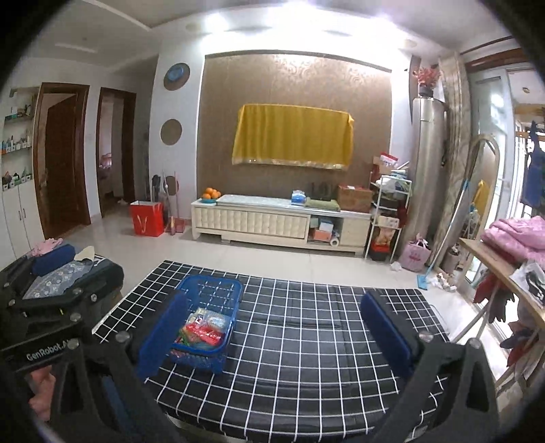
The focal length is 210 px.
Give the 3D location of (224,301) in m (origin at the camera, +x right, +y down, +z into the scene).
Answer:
(-0.147, 0.211, 0.591)

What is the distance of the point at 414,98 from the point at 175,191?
9.708ft

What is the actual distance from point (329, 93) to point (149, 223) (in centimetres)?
235.7

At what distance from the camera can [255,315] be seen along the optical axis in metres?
0.62

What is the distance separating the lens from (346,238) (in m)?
1.93

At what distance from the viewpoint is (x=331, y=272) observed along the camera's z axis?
167.3 centimetres

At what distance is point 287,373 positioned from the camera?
1.389ft

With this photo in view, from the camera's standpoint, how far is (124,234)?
2.03m

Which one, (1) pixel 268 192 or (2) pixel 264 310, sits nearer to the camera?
(2) pixel 264 310

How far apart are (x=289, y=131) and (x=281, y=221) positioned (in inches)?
35.19

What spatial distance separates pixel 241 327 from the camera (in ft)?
1.84

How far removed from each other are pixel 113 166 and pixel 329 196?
4.01 m

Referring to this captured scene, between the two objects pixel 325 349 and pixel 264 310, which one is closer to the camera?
pixel 325 349

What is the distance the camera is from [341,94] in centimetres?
174.3

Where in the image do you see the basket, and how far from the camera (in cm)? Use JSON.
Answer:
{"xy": [218, 354], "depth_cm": 34.4}

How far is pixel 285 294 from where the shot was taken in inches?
28.55

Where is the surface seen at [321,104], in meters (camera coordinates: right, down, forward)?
(0.493, -1.298, 1.810)
